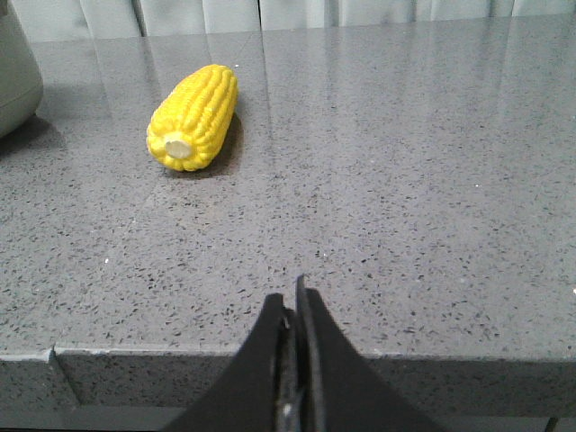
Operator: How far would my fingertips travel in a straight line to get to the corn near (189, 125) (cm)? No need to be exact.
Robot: 21 cm, roughly.
